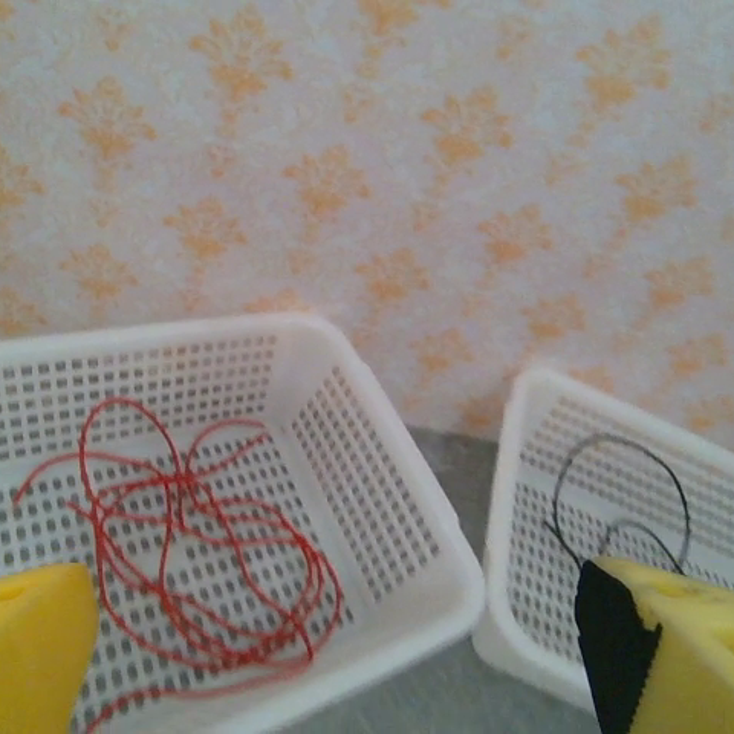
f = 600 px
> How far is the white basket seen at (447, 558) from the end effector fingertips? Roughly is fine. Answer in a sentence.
The gap between the jaw tips and the white basket seen at (447, 558) is about 32cm.
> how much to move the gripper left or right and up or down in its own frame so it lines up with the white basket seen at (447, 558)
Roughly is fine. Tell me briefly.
It's 7cm to the right and 21cm down.
